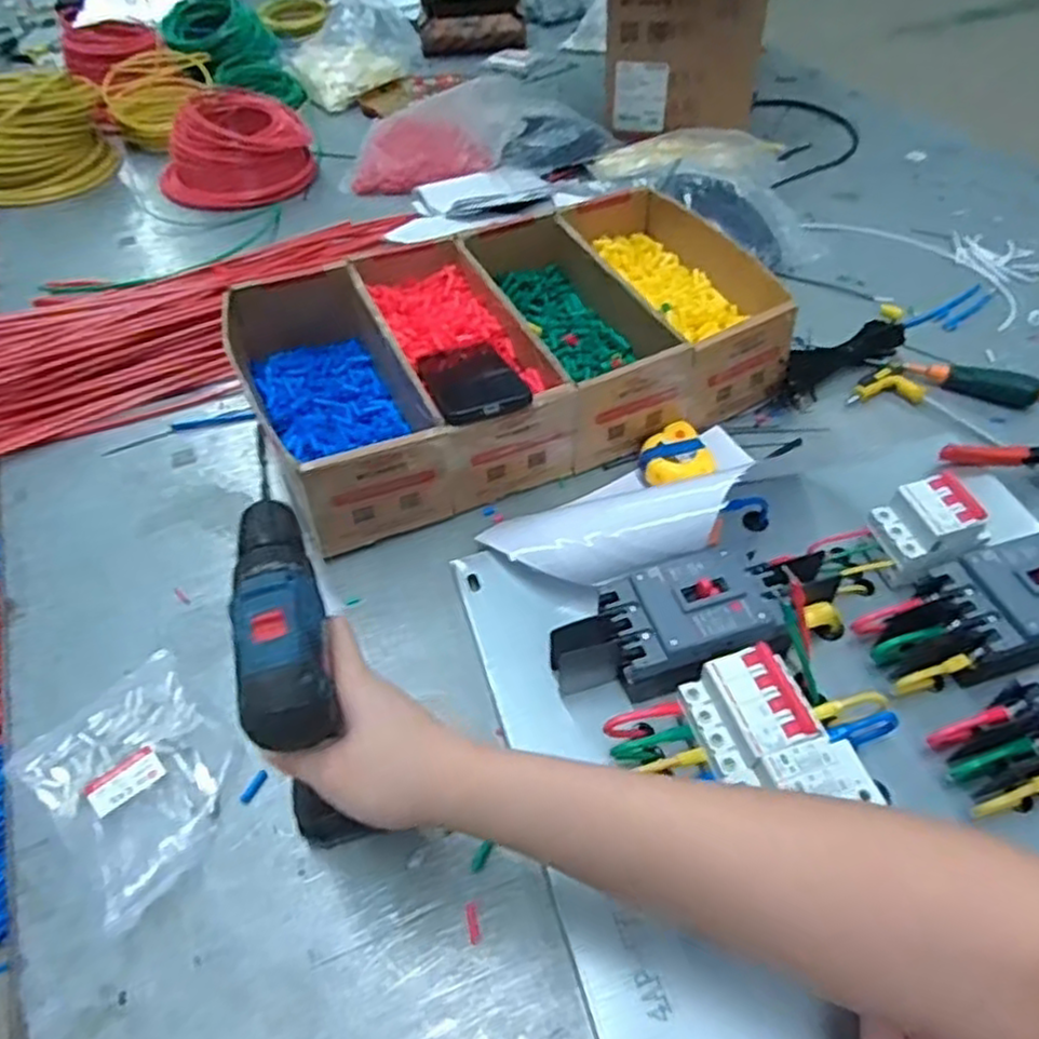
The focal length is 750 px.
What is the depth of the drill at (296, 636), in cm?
49.8
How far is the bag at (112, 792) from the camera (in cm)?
54.2
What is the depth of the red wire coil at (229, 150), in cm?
115.9
